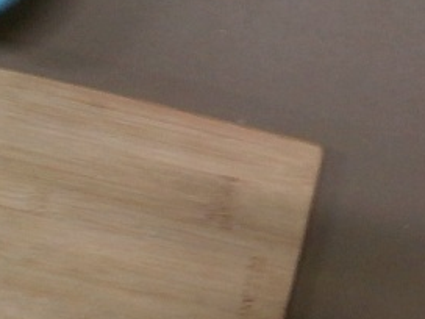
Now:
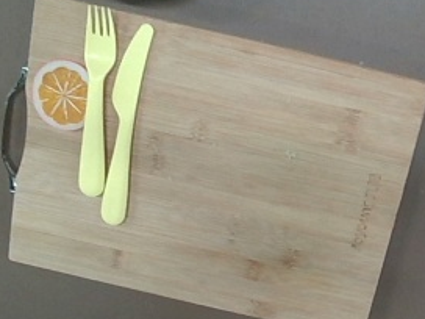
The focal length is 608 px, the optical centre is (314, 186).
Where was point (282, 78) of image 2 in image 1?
[139, 138]
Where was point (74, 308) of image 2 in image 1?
out of view
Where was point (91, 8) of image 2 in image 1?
out of view
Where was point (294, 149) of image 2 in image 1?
[156, 225]
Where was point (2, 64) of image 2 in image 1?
out of view
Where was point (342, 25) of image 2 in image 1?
[216, 75]
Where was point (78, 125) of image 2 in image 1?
out of view
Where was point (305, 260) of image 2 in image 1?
out of view
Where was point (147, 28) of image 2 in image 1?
out of view
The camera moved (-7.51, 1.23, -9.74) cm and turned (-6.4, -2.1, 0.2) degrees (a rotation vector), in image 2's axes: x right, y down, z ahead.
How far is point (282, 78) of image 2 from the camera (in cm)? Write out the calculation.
Same point in image 1: (139, 138)
Lens distortion: small
With the camera's turn undone = (139, 138) rotated by (6.4, 2.1, -0.2) degrees = (160, 70)
Disparity in x = 160 - 282 = -122 px
Pixels from centre = 160 - 314 = -154 px
Depth = (focal length * move right - pixels from centre * move ahead) / disparity = (608 * (-7.51) - (-154) * (-9.74)) / (-122) = (-4566.08 - 1499.96) / (-122) = -6066.04 / (-122) = 49.7 cm
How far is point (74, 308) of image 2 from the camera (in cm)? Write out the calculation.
Same point in image 1: out of view, so can't triangulate
Estimated depth ~ 56.3 cm
